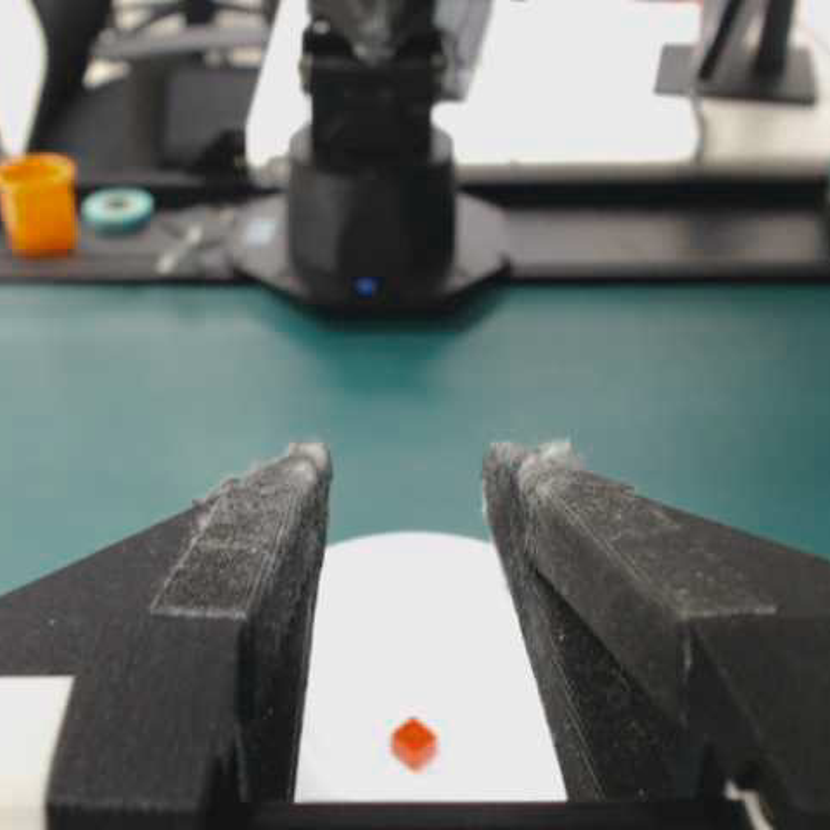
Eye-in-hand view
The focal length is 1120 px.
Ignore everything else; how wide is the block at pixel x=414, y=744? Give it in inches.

~0.7 in.

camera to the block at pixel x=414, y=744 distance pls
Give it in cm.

~42.8 cm.

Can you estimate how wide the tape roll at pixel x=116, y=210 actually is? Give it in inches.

~2.0 in.

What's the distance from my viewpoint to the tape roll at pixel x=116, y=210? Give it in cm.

~79.6 cm.

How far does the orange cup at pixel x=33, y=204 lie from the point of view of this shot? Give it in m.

~0.739 m.

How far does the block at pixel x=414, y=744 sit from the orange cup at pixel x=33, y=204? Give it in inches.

~18.5 in.

